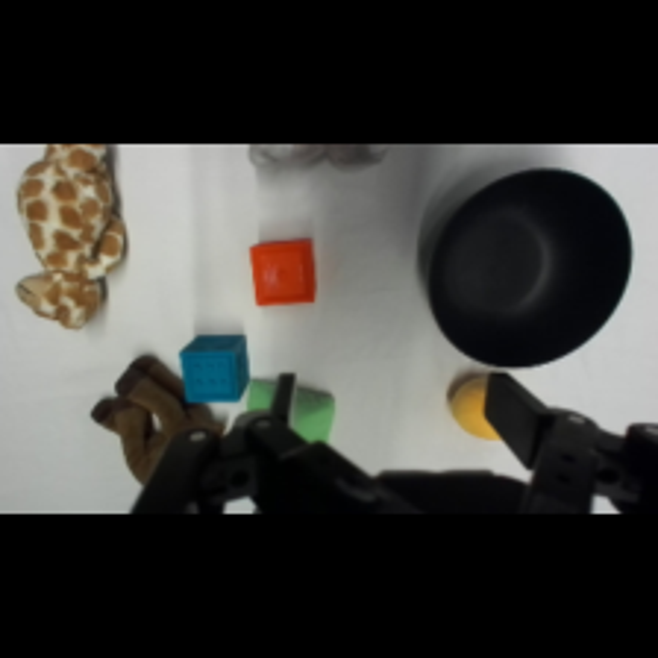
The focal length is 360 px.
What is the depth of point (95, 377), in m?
0.41
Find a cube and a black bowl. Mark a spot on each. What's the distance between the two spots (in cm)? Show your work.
Cube: at (215, 368), depth: about 35.8 cm
Black bowl: at (533, 265), depth: about 36.7 cm
Offset in the image plane: about 34.2 cm
Depth offset = 36.7 - 35.8 = 0.9 cm
Distance = sqrt(offset in the image plane^2 + depth offset^2) = sqrt(34.2^2 + 0.9^2) = 34.2 cm
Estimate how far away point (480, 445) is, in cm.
43.4
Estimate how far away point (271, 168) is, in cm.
34.7
